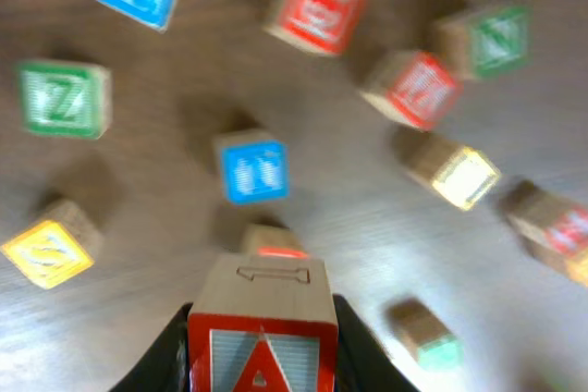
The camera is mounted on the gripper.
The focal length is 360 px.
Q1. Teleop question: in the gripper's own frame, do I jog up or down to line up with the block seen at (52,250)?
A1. down

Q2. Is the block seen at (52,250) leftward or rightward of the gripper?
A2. left

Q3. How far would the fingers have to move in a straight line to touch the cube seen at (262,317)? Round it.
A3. 3 centimetres

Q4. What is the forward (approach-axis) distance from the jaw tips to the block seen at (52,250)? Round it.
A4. 8 centimetres

